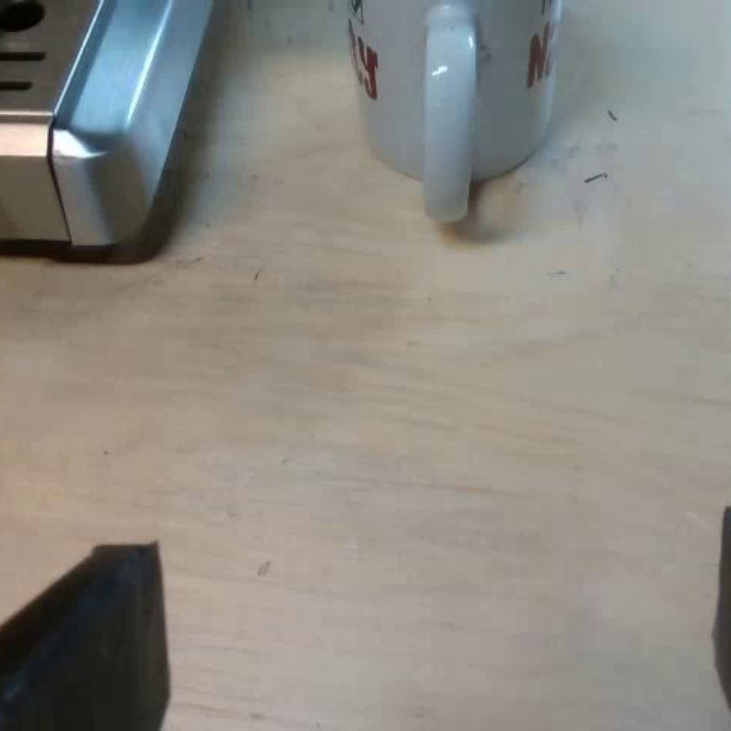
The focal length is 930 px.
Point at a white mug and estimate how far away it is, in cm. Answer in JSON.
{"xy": [453, 84], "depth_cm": 29.7}
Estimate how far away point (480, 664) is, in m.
0.269
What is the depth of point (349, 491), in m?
0.301
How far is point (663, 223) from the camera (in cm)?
36.0
